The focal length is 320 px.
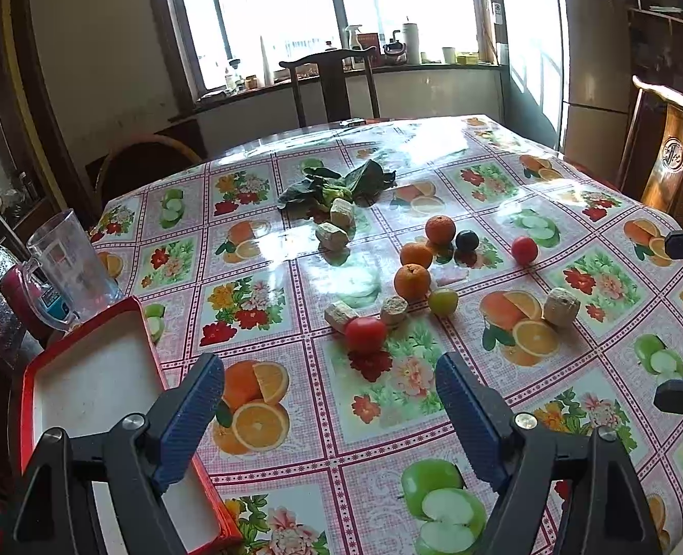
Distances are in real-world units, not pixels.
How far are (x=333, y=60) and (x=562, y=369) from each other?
1536 mm

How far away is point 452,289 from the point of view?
308 mm

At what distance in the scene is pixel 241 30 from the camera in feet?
4.129

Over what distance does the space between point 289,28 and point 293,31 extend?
0.028m

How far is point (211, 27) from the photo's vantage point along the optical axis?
123.0cm

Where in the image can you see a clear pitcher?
[70, 263]

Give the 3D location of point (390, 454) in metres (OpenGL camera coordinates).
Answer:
(0.036, -0.124, -0.197)

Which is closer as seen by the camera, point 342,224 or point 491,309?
point 491,309

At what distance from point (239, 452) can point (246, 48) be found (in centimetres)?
180.3

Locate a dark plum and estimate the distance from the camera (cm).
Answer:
[467,241], 33.8 cm

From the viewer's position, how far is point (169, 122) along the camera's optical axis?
139.1cm

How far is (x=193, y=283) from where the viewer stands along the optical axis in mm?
374

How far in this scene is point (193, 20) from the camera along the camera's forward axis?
1174 millimetres

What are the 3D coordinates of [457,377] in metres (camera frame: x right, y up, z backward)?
(0.039, -0.034, -0.098)

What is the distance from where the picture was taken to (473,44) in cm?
138.4

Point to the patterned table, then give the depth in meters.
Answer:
(294, 294), 0.334 meters

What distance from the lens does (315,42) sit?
52.79 inches

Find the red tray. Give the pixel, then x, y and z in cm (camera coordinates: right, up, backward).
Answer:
(88, 397), at (-27.4, -13.4, -24.5)

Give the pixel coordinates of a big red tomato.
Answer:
[366,334]

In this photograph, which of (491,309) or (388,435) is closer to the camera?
(388,435)

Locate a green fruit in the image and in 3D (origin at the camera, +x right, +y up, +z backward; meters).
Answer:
(443,300), at (0.091, -0.021, -0.274)

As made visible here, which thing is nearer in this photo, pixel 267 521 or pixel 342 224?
pixel 267 521

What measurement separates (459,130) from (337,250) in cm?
40.5
